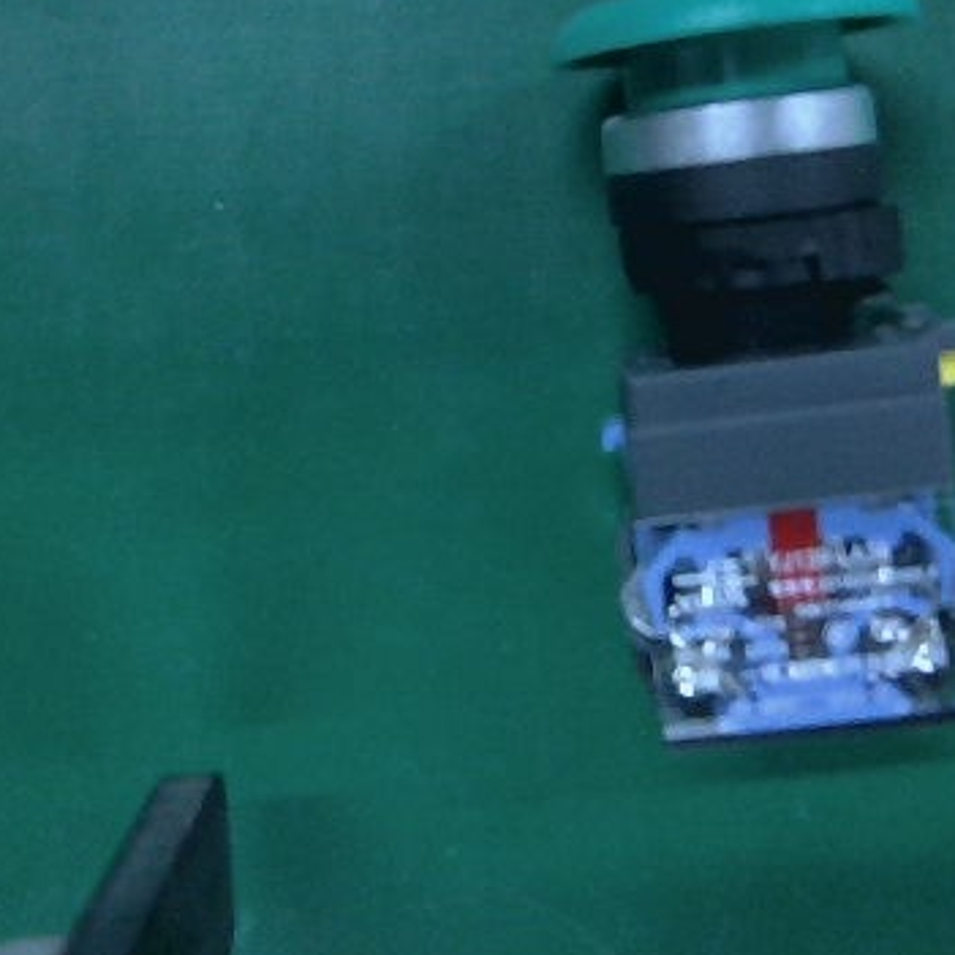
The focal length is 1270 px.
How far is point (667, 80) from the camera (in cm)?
13.0
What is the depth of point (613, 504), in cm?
15.3
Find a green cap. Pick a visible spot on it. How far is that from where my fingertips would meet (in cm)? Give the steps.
Where the fingertips would meet: pixel (604, 798), depth ≈ 16.0 cm
Green cap: pixel (733, 36), depth ≈ 12.7 cm
Ahead = object depth - fingertip depth = 12.7 - 16.0 = -3.3 cm
Right of the fingertips ≈ 1.0 cm
Down from the fingertips ≈ -8.8 cm
Distance = √(ahead² + right² + down²) = √((-3.3)² + 1.0² + (-8.8)²) = 9.5 cm
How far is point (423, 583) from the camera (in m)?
0.154
